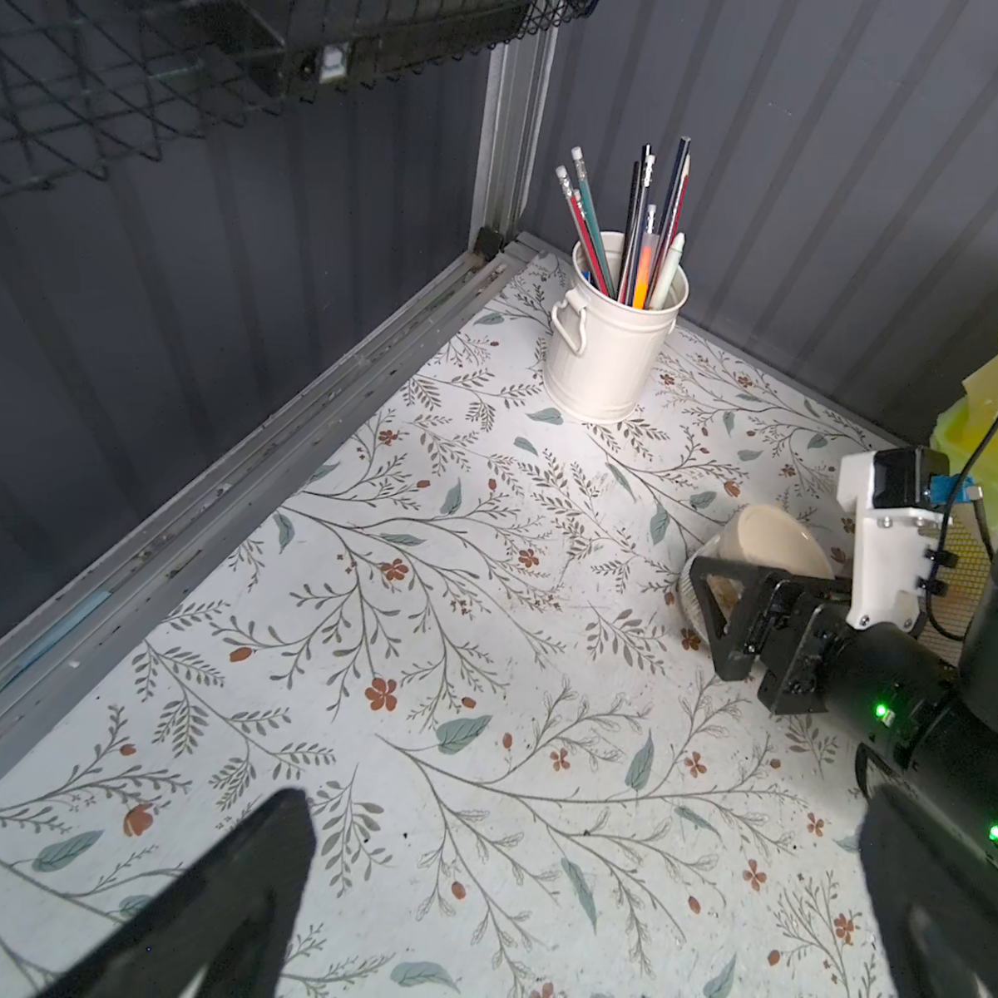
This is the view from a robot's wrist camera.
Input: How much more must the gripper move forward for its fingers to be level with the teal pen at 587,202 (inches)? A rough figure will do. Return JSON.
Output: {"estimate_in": 16}
